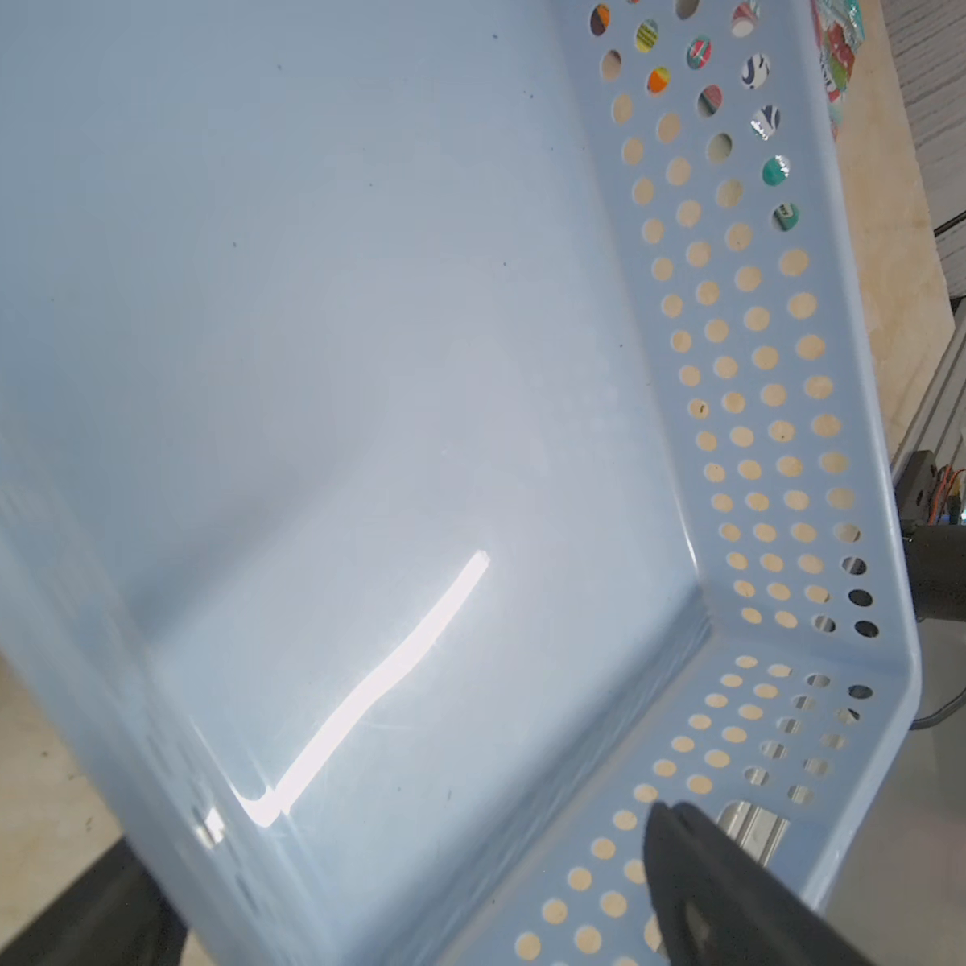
Input: How deep is the basket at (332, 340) relative to the fingertips, in the gripper's pointing direction in millimetres? Answer in JSON.
Output: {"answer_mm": 103}
Input: Give me the in-plane correction for aiming the gripper at the basket. Use millimetres. Answer in JSON. Use signs: + is right and up.
Output: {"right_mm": -22, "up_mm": 58}
